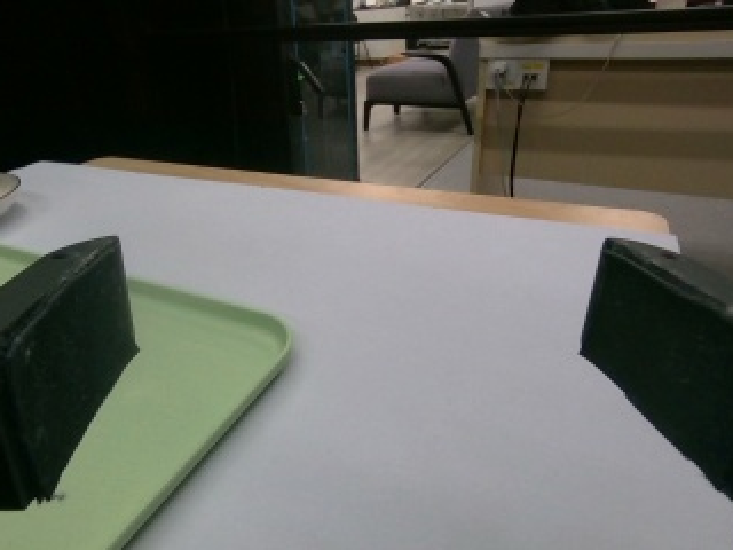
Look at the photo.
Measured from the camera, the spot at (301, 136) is 6.3 ft away.
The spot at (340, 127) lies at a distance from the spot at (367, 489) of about 7.3 ft.
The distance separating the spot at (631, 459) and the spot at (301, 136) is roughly 6.0 ft.
